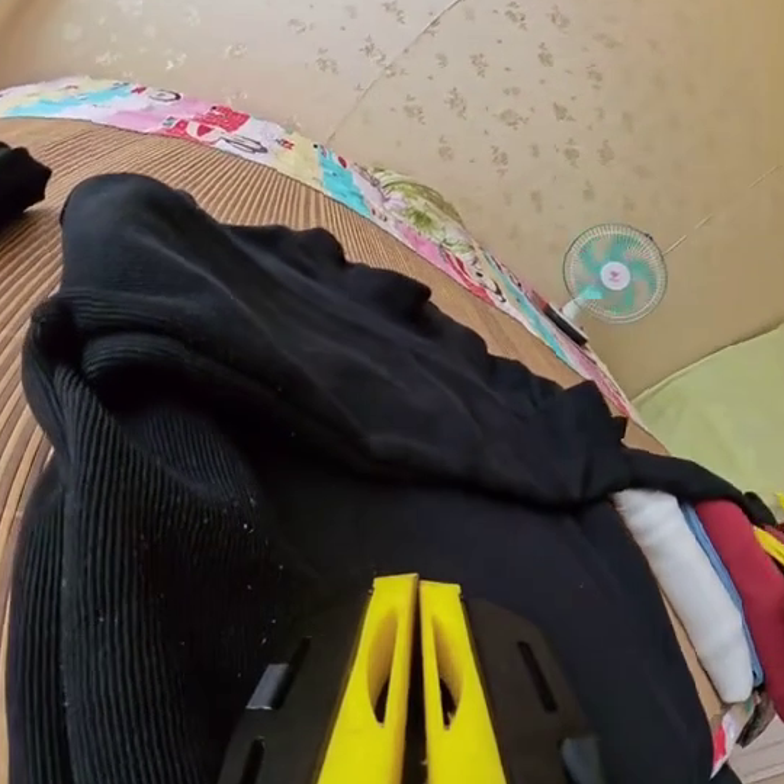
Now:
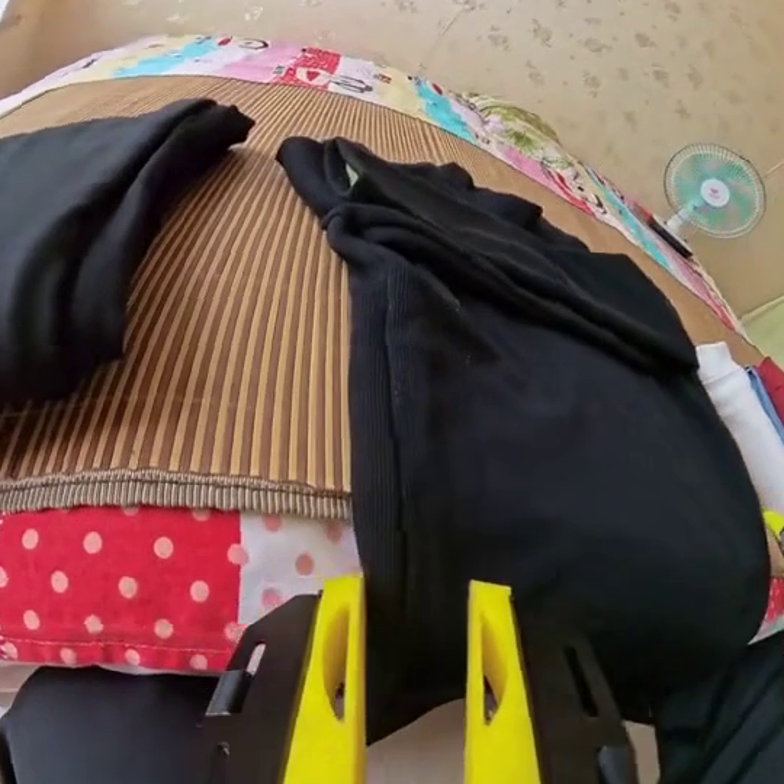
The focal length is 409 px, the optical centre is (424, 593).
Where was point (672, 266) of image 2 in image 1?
[570, 357]
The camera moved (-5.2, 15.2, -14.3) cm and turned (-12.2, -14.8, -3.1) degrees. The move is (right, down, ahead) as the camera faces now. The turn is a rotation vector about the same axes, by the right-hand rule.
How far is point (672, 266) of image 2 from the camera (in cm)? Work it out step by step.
Same point in image 1: (570, 357)
Lens distortion: too large to triangulate
Estimated depth ≈ 101.4 cm
